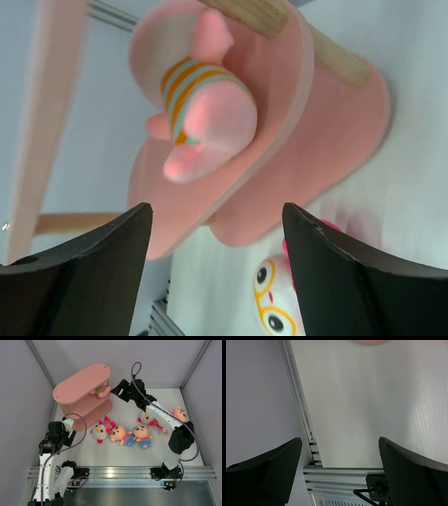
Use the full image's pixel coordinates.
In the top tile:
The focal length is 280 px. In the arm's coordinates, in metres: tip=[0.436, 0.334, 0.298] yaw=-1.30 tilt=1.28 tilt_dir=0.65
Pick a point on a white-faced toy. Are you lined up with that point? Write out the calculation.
White-faced toy: pixel (277, 316)
Spot straight below the gripper: (401, 221)
Error right in the picture: about -0.130 m
Error up in the picture: about -0.118 m
Picture right, in the arm's axes = (cos(yaw), sin(yaw)) = (cos(-1.30), sin(-1.30)) = (0.267, -0.964)
Picture up, in the arm's axes = (-sin(yaw), cos(yaw)) = (0.964, 0.267)
Move = error right * picture right + error up * picture up = -0.130 * (0.267, -0.964) + (-0.118) * (0.964, 0.267) = (-0.148, 0.094) m
Goal = tip + move = (0.436, 0.334) + (-0.148, 0.094) = (0.288, 0.428) m
Distance to move = sqrt((-0.148)^2 + 0.094^2) = 0.175 m
Lined up (within 0.02 m)? 0.175 >= 0.02, so no
